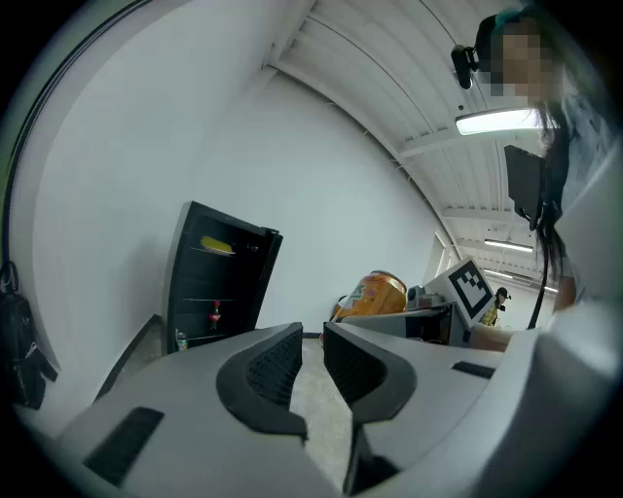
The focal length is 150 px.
pixel x=309, y=289 vs pixel x=278, y=363, which is further away
I think pixel x=309, y=289.
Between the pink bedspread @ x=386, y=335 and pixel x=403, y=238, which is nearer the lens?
I can't spot any pink bedspread.
What's the depth to the fridge @ x=219, y=281? Report lengths in metres. A rough figure will do.
The fridge @ x=219, y=281 sits about 0.8 m away.
